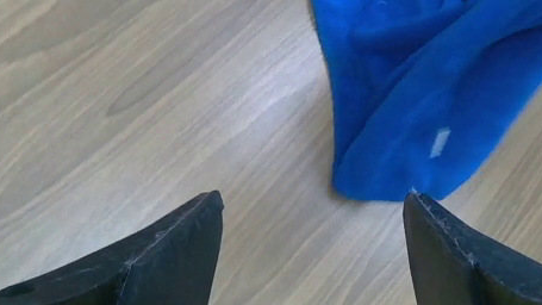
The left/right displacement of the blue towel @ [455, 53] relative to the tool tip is 7 centimetres to the right.
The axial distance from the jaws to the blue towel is 12 centimetres.
